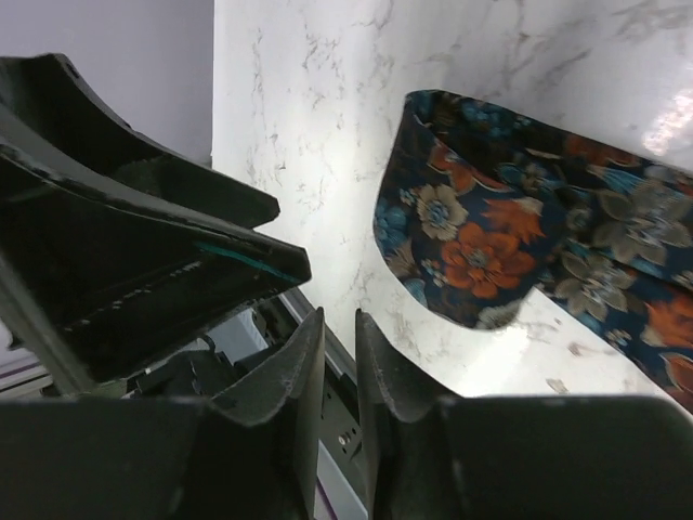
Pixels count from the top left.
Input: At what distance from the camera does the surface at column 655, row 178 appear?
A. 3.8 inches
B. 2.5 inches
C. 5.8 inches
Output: C.
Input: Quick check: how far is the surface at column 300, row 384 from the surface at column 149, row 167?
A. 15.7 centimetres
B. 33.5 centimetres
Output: A.
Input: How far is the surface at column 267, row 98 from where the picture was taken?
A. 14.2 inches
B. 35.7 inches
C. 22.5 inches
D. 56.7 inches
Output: A.
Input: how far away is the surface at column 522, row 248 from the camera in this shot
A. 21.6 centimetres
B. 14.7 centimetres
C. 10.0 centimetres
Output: B.
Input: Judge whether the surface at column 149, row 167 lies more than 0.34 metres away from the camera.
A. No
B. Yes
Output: A.
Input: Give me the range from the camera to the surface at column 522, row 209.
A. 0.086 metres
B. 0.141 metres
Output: B.
